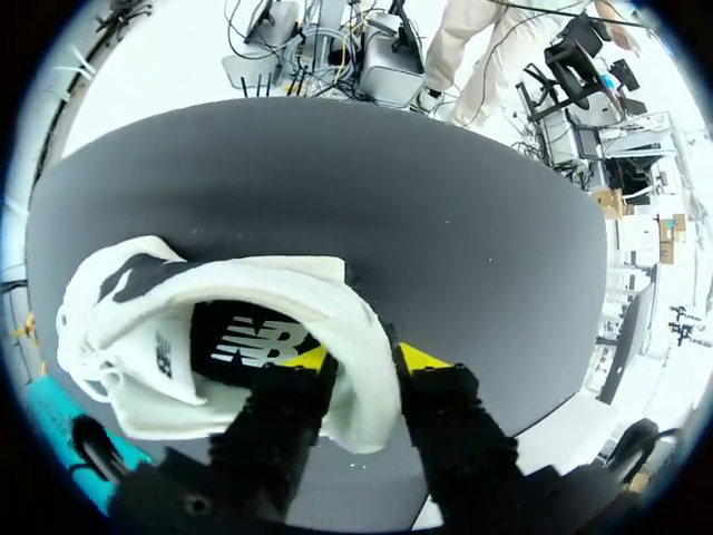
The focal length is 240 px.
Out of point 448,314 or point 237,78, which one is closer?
point 448,314

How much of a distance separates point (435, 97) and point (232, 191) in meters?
1.212

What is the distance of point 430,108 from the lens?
970 millimetres

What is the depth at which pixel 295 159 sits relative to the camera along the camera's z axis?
0.159 m

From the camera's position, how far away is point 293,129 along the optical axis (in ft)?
0.515

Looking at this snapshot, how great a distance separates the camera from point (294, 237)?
0.530 feet

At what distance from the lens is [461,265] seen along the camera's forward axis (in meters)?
0.191

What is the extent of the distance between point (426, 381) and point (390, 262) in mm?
109

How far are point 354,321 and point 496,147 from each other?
23.2 cm

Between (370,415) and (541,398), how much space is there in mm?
356

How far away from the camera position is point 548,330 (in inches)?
8.97

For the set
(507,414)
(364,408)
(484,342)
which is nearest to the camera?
(364,408)

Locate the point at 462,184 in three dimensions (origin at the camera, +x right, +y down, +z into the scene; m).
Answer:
(0.090, -0.070, 0.189)

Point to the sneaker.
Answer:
[224, 301]

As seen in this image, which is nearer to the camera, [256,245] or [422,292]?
[256,245]

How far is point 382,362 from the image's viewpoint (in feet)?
0.292

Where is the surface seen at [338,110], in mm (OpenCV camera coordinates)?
(-20, -124, 163)

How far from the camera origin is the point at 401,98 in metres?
0.779
